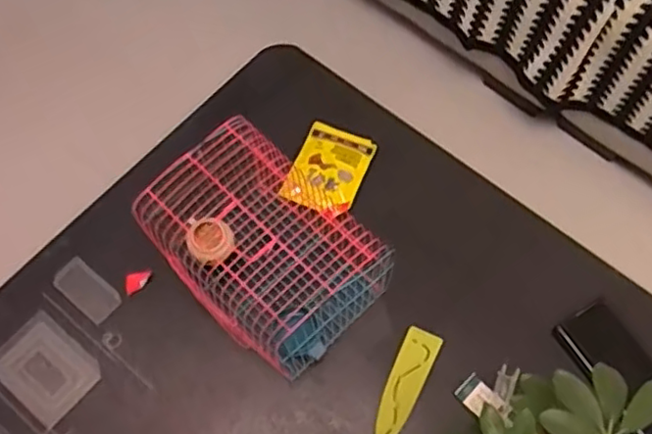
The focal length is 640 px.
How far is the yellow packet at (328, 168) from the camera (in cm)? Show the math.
Endpoints: (345, 131), (310, 209)
True size ≈ 11.5 cm
Size in pixels = √((345 - 310)² + (209 - 131)²) = 85 px
Distance = focal length · true size / size in pixels = 640 · 11.5 / 85 = 86.6 cm
